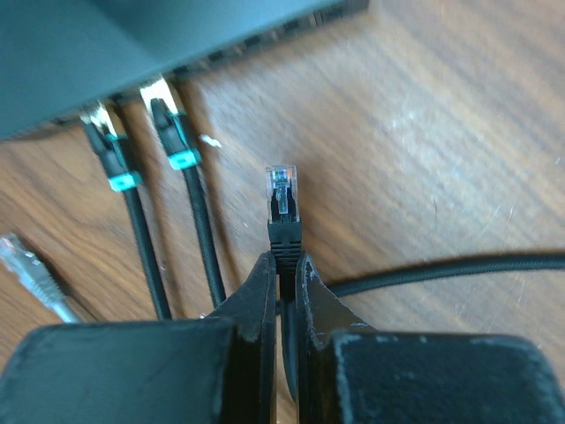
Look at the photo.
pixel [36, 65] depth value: 12.9 cm
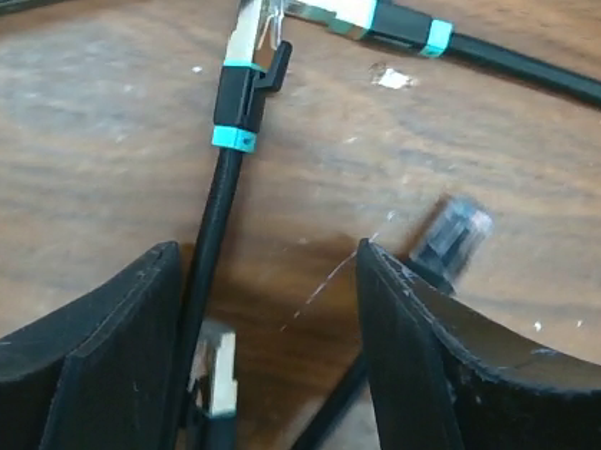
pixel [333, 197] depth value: 15.6 cm
